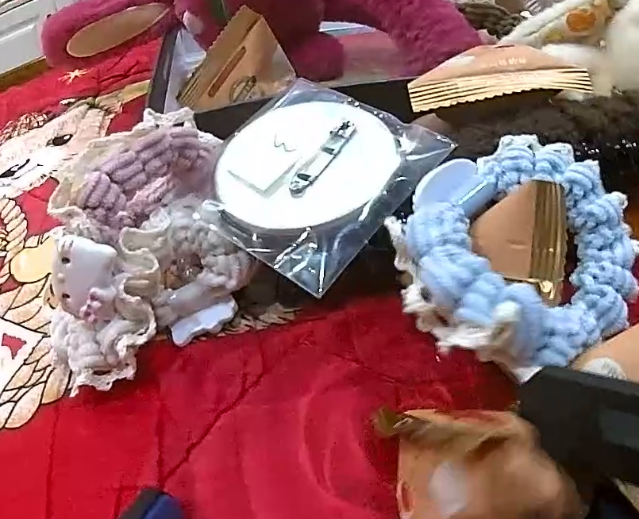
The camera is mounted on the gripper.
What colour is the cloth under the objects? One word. Red
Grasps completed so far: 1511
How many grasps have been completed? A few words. 1511 grasps
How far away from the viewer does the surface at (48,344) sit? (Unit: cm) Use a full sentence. In this image, the depth of the surface at (48,344) is roughly 14.7cm.
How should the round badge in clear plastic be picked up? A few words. Gently, by the plastic's edge
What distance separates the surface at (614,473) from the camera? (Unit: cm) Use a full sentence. The z-distance from the camera to the surface at (614,473) is 6.2cm.
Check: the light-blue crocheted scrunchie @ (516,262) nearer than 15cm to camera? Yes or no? yes
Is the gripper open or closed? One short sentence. The gripper looks open, with its tips apart.
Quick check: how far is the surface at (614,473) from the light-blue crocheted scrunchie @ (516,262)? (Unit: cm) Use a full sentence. The direct distance between the surface at (614,473) and the light-blue crocheted scrunchie @ (516,262) works out to 5.9cm.
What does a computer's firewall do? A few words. Filters network traffic
